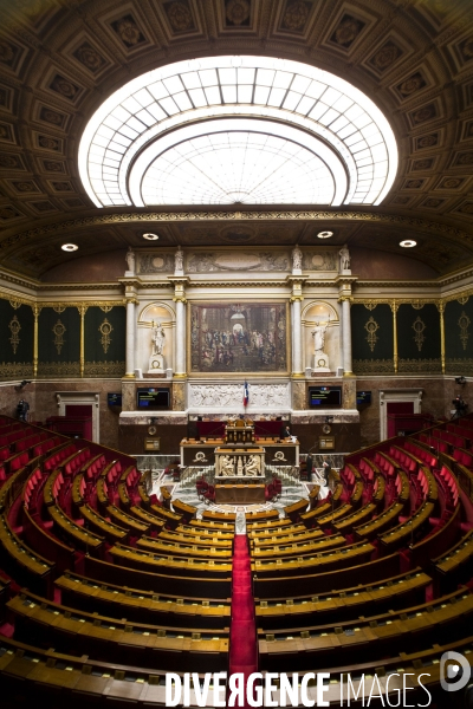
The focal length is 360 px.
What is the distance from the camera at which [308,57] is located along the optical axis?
791 centimetres

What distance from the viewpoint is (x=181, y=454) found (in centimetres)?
1523

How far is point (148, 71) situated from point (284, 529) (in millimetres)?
10533

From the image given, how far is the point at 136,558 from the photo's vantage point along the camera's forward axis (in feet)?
17.0

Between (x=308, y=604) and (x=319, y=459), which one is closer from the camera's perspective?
(x=308, y=604)

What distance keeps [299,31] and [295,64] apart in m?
1.51

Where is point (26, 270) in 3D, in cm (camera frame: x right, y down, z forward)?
(-999, -402, 1720)

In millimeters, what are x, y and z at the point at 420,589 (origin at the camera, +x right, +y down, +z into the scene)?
(2121, 2707, 4168)

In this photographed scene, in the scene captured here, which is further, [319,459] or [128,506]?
[319,459]

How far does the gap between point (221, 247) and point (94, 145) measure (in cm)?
768

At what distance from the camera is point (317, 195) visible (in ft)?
47.9

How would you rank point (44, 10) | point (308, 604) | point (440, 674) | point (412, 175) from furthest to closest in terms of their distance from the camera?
1. point (412, 175)
2. point (44, 10)
3. point (308, 604)
4. point (440, 674)

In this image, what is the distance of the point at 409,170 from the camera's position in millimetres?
11117

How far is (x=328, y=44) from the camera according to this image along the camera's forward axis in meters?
7.51

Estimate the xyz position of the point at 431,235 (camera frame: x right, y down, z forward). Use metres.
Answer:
(8.28, -5.06, 15.38)

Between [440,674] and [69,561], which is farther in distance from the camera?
[69,561]

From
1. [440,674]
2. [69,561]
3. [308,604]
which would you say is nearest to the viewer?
[440,674]

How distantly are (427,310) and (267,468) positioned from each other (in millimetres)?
11204

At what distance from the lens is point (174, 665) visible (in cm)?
327

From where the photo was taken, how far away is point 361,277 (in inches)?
714

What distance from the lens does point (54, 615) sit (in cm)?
360

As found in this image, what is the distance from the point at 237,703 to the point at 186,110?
41.7ft

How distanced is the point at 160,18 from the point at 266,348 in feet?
41.8
